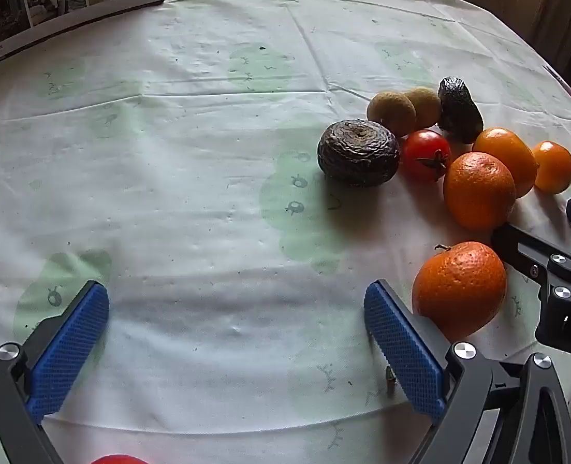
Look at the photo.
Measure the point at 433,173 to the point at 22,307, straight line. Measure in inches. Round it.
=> Roughly 8 inches in a straight line.
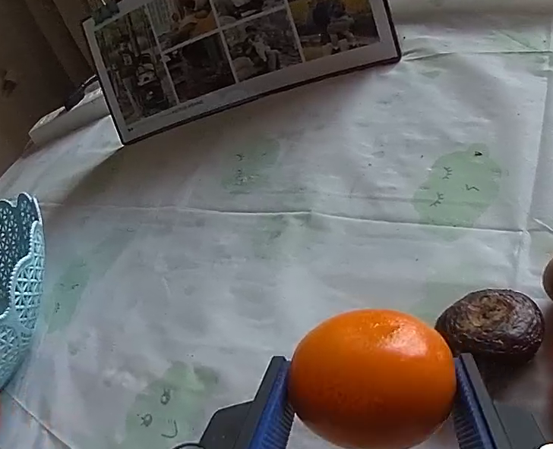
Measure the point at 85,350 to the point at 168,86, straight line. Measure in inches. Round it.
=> Roughly 11 inches in a straight line.
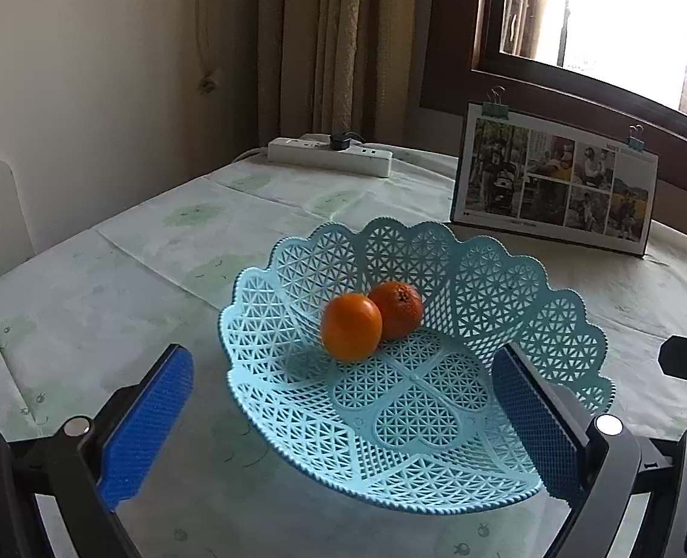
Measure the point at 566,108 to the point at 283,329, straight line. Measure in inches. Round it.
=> Roughly 32 inches in a straight line.
